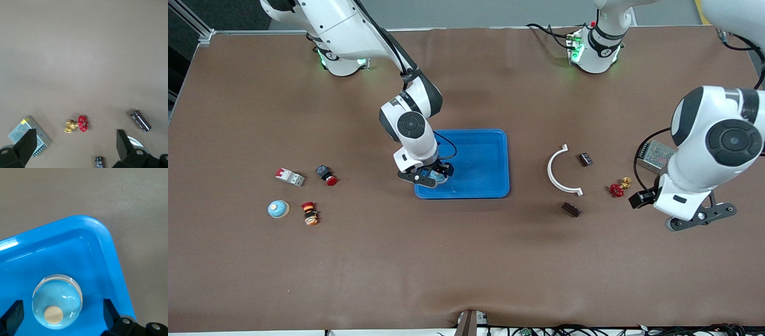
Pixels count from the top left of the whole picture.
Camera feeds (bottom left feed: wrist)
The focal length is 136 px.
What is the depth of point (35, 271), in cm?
18.2
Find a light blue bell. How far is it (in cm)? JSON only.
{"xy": [57, 301], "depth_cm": 14.6}
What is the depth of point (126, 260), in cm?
17.8
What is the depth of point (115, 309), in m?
0.124
